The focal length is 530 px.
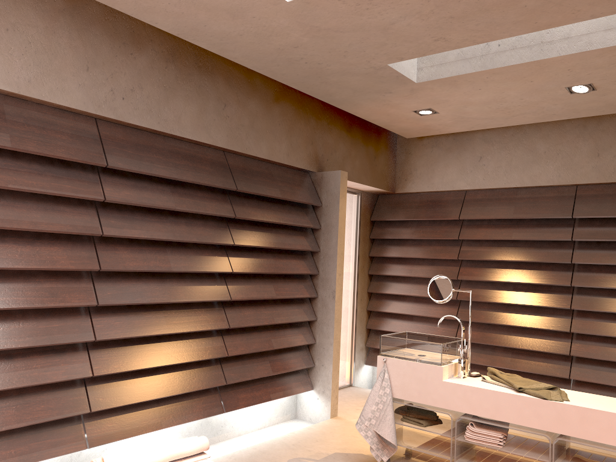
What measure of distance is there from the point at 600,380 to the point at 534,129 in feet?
7.16

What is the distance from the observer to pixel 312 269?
438cm

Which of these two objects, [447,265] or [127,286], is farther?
[447,265]

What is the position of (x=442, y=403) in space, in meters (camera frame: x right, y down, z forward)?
(0.75, 0.96, 2.99)

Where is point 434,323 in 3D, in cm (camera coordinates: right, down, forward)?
(123, 91, 519)

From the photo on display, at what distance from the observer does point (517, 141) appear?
15.9ft

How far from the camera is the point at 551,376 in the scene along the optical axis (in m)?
4.53

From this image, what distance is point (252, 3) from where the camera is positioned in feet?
8.64

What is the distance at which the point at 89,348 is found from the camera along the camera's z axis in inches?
115

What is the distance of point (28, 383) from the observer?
2.59m

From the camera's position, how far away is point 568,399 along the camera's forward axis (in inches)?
105

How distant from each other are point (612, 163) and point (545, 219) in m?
0.68

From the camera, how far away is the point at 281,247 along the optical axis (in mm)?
4048

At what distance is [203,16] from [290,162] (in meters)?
1.62

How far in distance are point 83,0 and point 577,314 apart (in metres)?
4.26

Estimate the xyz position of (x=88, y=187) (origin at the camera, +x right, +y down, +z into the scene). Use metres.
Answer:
(-1.18, -0.23, 2.86)

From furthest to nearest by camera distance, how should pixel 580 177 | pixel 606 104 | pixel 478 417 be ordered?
pixel 580 177
pixel 606 104
pixel 478 417

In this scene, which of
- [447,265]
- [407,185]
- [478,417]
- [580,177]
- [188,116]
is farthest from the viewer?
[407,185]

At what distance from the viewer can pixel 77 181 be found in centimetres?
283

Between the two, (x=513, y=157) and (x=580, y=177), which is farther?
(x=513, y=157)

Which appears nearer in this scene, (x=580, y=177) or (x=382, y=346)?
(x=382, y=346)

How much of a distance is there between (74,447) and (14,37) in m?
2.09

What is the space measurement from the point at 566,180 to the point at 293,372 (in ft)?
9.26
